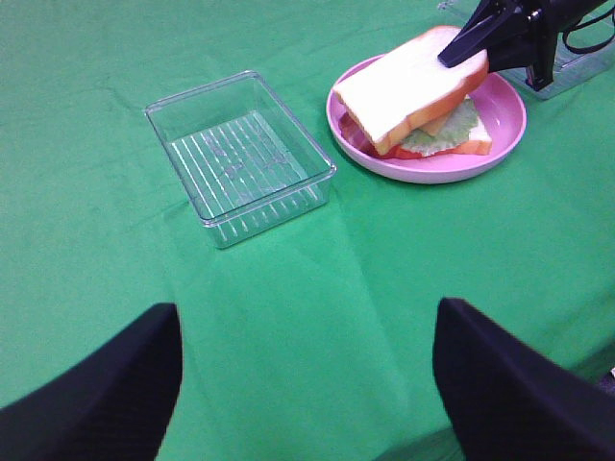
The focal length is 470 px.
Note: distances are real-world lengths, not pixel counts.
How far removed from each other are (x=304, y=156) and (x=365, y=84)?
0.313 feet

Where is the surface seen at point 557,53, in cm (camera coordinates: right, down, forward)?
(32.3, -20.0, 61.4)

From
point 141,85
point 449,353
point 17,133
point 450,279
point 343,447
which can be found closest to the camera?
point 449,353

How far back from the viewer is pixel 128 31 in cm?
71.5

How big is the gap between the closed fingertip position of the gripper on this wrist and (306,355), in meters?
0.262

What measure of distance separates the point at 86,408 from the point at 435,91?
0.435 metres

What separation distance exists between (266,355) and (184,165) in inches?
9.42

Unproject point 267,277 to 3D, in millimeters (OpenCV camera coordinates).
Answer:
(-34, 60, 417)

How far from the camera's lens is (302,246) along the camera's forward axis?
0.438 metres

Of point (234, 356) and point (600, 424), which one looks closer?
point (600, 424)

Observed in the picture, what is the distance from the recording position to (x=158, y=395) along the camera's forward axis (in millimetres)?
103

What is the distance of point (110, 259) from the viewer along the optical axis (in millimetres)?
438

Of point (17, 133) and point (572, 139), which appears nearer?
point (572, 139)

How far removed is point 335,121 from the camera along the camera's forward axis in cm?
52.2

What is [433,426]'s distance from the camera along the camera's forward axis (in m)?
0.334

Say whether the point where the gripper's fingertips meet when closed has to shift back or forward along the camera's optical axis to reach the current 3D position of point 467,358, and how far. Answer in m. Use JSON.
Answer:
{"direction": "back", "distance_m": 0.021}

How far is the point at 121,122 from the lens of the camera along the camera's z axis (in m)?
0.571

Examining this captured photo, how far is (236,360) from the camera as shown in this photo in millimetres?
369

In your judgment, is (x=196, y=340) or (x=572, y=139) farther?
(x=572, y=139)

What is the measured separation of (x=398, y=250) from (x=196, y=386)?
20.5cm

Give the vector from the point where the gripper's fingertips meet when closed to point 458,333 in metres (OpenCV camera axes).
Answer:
(0.033, -0.005, -0.017)

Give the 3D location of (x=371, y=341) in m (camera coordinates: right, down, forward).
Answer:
(0.052, 0.104, 0.375)

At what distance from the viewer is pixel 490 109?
538 millimetres

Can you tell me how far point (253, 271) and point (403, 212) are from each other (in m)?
0.155

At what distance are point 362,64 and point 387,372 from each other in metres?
0.361

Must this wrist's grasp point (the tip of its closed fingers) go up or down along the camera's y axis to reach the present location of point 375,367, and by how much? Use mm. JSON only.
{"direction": "down", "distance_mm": 88}

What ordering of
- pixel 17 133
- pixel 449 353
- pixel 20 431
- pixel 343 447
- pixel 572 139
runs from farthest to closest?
1. pixel 17 133
2. pixel 572 139
3. pixel 343 447
4. pixel 449 353
5. pixel 20 431
